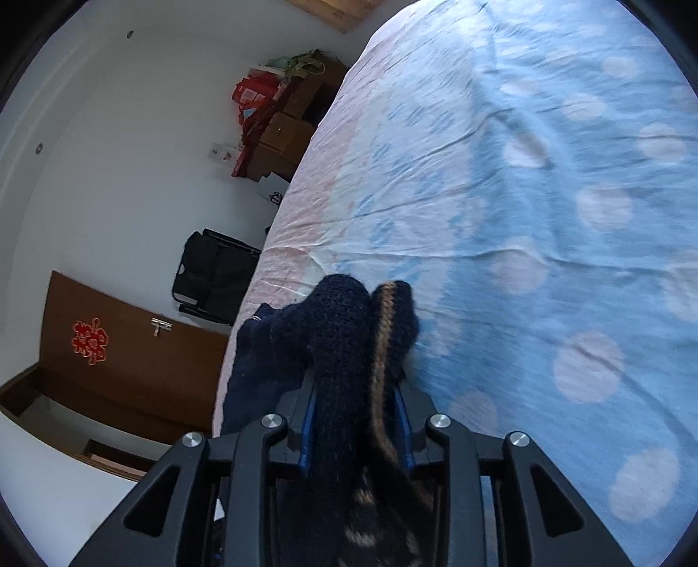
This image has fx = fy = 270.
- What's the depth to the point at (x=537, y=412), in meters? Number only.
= 0.075
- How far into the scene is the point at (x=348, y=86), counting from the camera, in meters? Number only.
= 0.521
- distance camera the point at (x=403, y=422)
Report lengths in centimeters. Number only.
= 7.5
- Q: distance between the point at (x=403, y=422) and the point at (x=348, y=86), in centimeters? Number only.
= 73.2
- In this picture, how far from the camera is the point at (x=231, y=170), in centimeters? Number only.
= 170.2
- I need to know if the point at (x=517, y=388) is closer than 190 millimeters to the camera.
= Yes.
